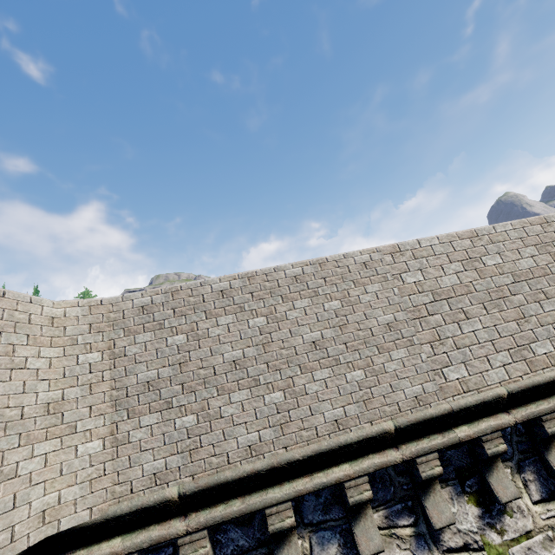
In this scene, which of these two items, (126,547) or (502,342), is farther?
(502,342)

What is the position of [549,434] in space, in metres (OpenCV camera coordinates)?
(3.78, 2.18, 3.86)

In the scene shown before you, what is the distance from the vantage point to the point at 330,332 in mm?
4004

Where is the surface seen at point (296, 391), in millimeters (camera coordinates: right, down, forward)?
(247, 1508, 3670)

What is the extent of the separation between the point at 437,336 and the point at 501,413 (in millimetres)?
1329

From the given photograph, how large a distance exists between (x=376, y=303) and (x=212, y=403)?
8.95 ft

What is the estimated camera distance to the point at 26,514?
2670mm

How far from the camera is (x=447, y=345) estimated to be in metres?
4.08

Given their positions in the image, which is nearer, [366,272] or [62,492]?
[62,492]

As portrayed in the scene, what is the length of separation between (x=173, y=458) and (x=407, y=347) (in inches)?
133

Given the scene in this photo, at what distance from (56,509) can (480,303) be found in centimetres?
604

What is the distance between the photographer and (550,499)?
3.89m

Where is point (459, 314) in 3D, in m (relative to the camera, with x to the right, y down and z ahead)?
(2.80, 0.57, 4.28)

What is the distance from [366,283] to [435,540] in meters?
3.47

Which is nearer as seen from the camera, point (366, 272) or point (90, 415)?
point (90, 415)

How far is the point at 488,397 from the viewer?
3787mm

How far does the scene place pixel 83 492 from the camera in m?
3.01

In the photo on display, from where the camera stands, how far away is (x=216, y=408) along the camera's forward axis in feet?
11.5

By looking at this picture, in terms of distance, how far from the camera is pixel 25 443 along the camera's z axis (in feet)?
9.31

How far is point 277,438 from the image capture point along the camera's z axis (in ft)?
11.3

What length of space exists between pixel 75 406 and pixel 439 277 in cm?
537
